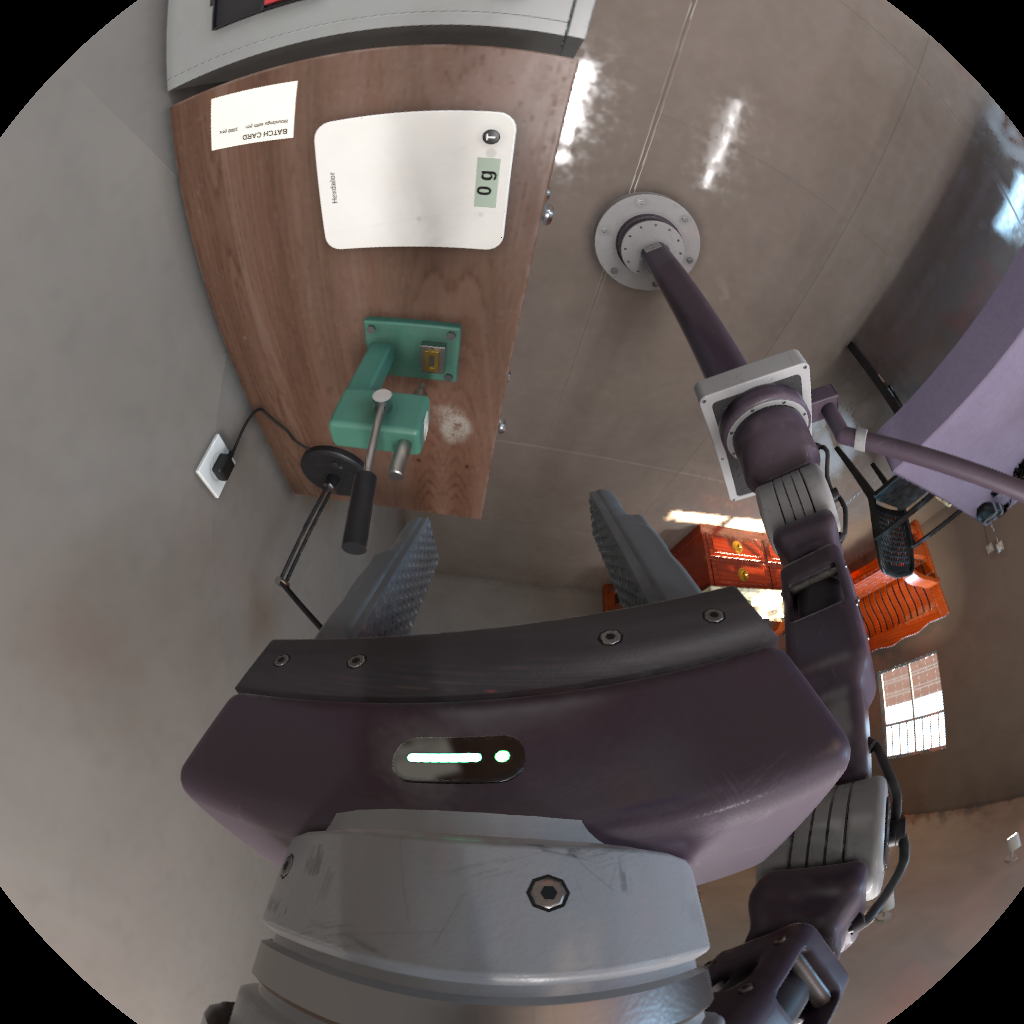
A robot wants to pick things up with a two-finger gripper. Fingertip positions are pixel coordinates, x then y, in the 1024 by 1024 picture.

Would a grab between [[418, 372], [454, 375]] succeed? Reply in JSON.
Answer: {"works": false, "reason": "slips"}

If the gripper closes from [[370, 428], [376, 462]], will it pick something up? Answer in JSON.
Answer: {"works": true}

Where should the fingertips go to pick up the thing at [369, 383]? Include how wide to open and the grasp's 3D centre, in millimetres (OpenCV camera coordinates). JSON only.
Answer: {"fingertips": [[378, 452], [426, 457]], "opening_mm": 56, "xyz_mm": [-122, -63, 411]}

